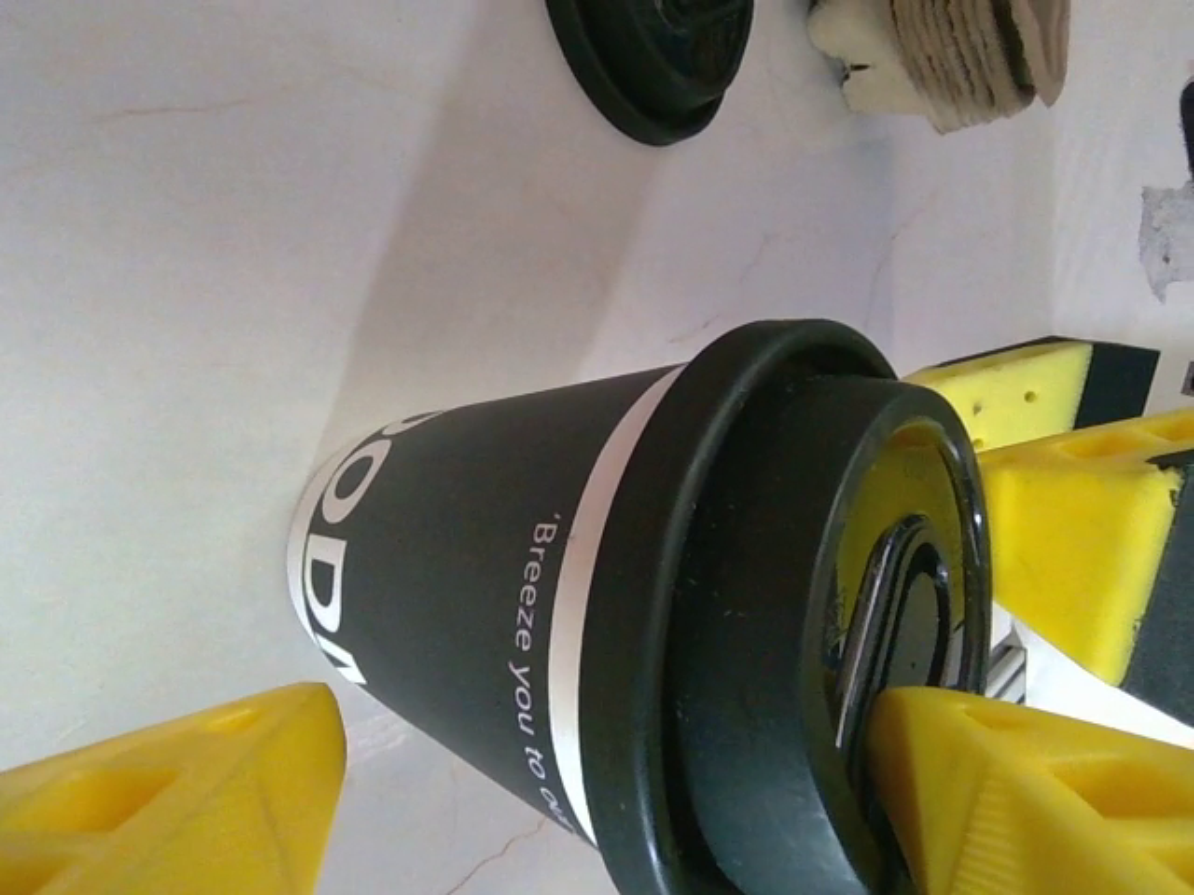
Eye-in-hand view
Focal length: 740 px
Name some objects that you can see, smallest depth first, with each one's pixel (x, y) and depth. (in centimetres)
- black plastic lid: [732, 662], 7.4 cm
- black paper coffee cup: [560, 588], 8.5 cm
- yellow black sponge: [1092, 530], 10.7 cm
- yellow black sponge: [1049, 386], 18.4 cm
- black plastic lid: [661, 71], 21.9 cm
- corrugated cardboard piece: [956, 64], 29.4 cm

